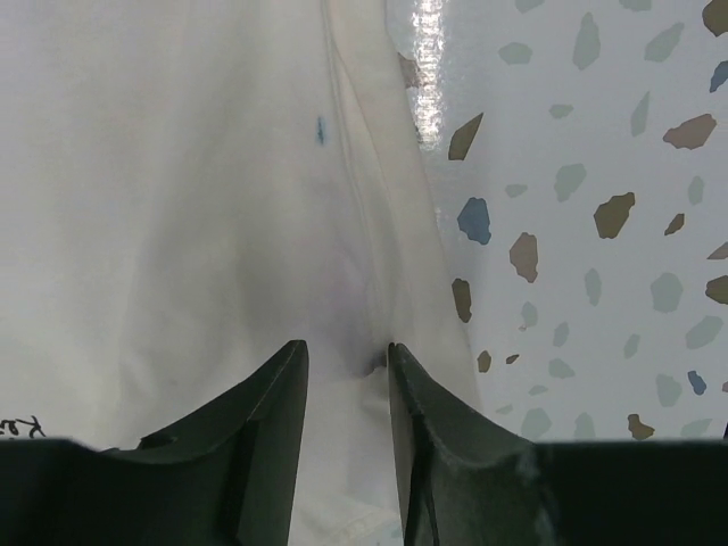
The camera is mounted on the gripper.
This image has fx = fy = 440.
Input: closest to cam between the surface at x=217, y=48 and the surface at x=354, y=443? Reply in plain English.
Output: Of the surface at x=217, y=48 and the surface at x=354, y=443, the one in front from the camera's view is the surface at x=217, y=48.
Input: What's the depth to the surface at x=416, y=456, in centimeters? Reply in plain English.
Output: The range from the camera to the surface at x=416, y=456 is 7.4 centimeters.
Input: Out of the surface at x=82, y=134 and the surface at x=516, y=162, which is closer in? Reply in plain English.
Output: When the surface at x=82, y=134 and the surface at x=516, y=162 are compared by distance to the camera, the closer is the surface at x=82, y=134.
Input: what depth is the surface at x=358, y=331 at
Report lengths in centimeters. Reply in plain English.
Output: In this image, the depth of the surface at x=358, y=331 is roughly 16.8 centimeters.
Input: How far back from the lens is the surface at x=83, y=192, in centimeters? Reply in plain English.
Output: Measured from the camera, the surface at x=83, y=192 is 14.6 centimeters away.
